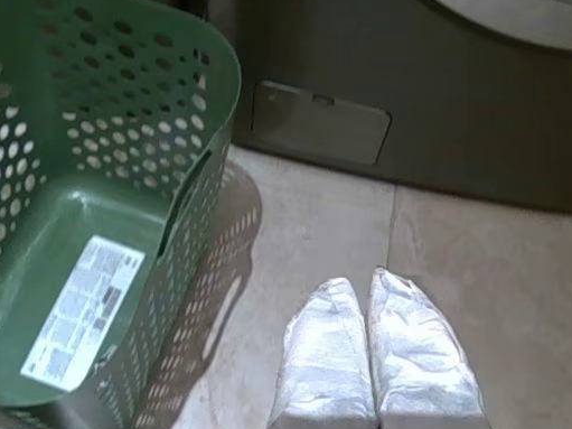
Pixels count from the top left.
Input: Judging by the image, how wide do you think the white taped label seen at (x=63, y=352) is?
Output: 7.1 centimeters.
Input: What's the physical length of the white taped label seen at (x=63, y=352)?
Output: 19.4 centimeters.
